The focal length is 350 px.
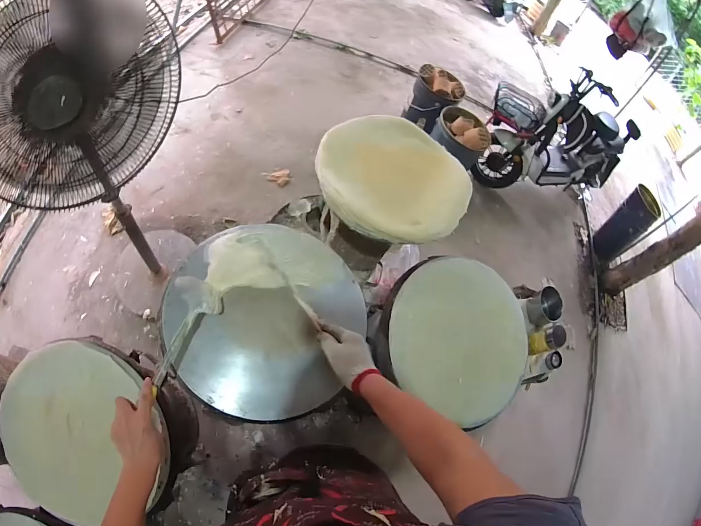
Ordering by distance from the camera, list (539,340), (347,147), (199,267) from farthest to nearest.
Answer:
1. (539,340)
2. (347,147)
3. (199,267)

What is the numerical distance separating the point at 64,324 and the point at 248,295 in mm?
1164

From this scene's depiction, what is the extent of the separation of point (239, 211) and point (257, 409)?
1162 mm

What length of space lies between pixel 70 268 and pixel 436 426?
1615 millimetres

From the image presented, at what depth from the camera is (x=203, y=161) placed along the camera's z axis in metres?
1.667

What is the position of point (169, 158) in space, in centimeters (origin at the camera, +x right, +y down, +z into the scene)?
(-95.2, -55.8, 163.0)

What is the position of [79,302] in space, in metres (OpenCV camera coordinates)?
(-1.166, 0.202, 1.191)

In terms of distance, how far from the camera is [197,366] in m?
0.575

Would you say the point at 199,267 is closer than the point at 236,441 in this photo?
Yes

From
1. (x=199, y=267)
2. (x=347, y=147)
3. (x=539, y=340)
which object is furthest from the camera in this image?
(x=539, y=340)

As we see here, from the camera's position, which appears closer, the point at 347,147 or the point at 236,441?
the point at 347,147

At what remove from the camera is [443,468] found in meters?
0.379

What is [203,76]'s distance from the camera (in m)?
1.995

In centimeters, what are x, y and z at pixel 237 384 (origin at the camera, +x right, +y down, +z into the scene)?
(-19.5, 22.2, 58.0)

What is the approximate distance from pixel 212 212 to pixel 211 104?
0.812 metres

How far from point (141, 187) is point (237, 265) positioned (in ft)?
4.173

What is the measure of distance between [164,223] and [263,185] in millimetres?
525

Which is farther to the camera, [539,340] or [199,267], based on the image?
[539,340]

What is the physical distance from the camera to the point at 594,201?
267.2cm

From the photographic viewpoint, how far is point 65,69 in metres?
0.379

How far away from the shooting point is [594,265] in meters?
2.342

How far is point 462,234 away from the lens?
1994mm

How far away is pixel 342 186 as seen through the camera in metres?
0.748
